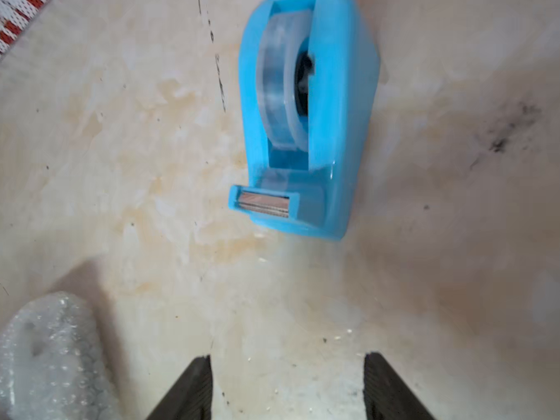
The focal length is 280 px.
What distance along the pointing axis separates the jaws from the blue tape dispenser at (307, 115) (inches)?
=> It's 2.5 in.
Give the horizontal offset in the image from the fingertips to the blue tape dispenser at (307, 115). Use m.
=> 0.010 m to the right, more or less.
